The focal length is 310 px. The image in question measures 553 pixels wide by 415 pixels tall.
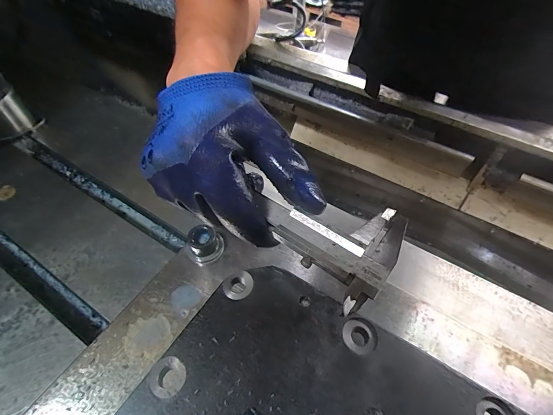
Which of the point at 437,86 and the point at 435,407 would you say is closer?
the point at 435,407

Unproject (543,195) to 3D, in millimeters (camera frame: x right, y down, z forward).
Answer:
(518, -23, 601)

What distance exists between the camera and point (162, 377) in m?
0.184

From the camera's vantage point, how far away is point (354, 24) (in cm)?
227.8

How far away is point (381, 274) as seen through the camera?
0.582ft

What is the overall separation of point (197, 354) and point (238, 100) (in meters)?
0.163

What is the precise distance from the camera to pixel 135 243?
0.313 metres

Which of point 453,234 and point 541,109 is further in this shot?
point 453,234

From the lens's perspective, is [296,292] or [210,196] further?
[296,292]

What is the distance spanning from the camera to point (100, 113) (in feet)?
1.426

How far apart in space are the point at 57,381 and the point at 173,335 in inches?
3.05

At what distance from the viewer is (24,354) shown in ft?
0.814

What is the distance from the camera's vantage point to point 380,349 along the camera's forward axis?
7.65 inches

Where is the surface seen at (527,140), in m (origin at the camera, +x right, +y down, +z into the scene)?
(0.462, -0.124, 0.566)

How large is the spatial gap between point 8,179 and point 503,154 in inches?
31.31

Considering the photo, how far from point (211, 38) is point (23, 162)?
11.99 inches

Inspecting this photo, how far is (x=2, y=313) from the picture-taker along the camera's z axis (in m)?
0.267

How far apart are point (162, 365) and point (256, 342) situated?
0.057 m

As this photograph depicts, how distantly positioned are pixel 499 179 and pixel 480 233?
0.514 ft

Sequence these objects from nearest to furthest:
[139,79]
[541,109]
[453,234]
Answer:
[541,109] → [453,234] → [139,79]

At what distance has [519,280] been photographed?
699 mm

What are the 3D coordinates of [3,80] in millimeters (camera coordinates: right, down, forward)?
(-325, -151, 360)

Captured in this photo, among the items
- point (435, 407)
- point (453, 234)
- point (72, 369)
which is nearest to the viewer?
point (435, 407)
